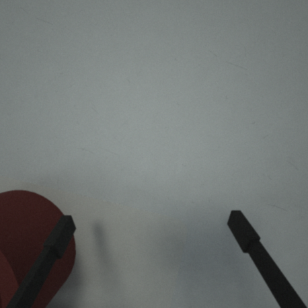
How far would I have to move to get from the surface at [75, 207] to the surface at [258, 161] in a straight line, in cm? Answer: 14.9
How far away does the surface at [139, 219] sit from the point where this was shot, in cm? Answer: 11.7
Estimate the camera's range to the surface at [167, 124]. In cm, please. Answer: 11.5
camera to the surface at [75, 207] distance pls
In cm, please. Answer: 12.1
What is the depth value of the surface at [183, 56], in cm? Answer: 11.3
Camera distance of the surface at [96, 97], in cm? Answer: 11.9
